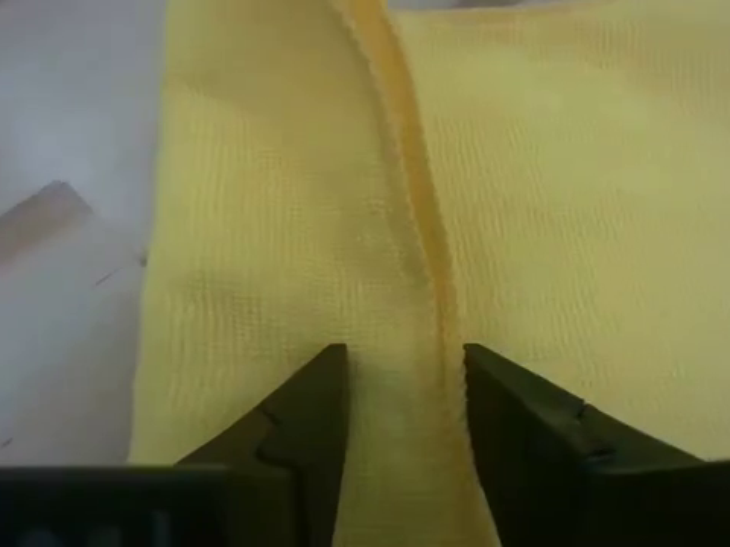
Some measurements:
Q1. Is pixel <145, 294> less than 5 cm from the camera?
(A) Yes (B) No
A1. (B)

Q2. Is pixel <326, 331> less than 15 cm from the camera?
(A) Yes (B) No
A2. (A)

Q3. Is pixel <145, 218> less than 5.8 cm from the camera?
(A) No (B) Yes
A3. (A)

